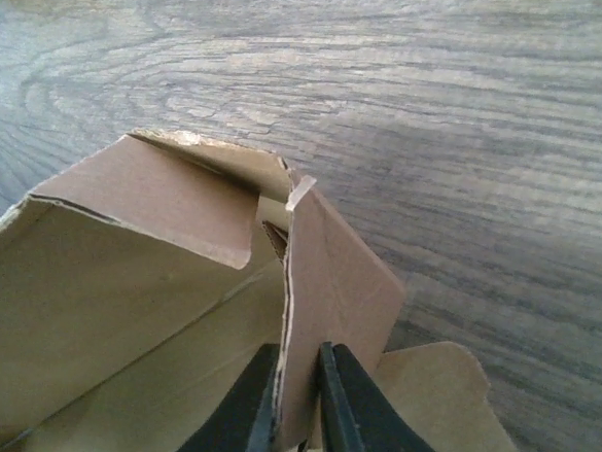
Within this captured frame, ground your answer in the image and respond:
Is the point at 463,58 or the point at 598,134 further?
the point at 463,58

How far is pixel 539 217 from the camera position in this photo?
0.455ft

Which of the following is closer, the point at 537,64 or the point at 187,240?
the point at 187,240

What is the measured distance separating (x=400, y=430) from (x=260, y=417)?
0.86 inches

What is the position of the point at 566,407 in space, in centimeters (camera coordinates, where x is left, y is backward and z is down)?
(-7.9, -11.9, 5.4)

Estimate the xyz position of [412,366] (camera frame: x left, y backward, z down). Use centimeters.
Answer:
(-3.9, -14.3, 5.0)

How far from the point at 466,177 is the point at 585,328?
0.064 meters

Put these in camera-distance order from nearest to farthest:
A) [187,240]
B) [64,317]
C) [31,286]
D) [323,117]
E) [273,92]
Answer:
[187,240] < [31,286] < [64,317] < [323,117] < [273,92]

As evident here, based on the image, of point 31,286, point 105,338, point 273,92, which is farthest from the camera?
point 273,92

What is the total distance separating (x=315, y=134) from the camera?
0.195 metres

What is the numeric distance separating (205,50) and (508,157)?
197 millimetres

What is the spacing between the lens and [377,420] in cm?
6.1

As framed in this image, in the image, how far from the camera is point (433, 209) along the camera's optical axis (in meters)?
0.156

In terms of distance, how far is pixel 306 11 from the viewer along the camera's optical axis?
0.744ft

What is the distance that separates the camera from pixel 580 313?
125mm

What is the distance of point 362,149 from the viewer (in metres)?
0.180

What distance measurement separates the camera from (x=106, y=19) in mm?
336

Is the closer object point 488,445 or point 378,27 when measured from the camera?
point 488,445

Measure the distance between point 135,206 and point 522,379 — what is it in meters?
0.125

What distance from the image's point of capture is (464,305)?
0.461ft

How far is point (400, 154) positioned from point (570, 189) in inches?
2.47

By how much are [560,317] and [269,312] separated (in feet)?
0.350

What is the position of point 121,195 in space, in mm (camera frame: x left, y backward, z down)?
(42, -94, -7)
